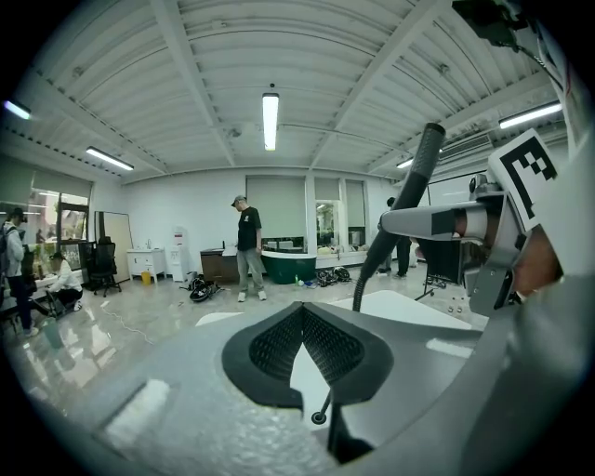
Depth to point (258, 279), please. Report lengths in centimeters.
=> 215 cm
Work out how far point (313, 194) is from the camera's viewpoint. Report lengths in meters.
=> 3.49 m
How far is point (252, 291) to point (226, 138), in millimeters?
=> 2776 mm
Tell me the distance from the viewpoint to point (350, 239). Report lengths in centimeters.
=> 392 cm
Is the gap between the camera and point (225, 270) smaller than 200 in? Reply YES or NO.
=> YES
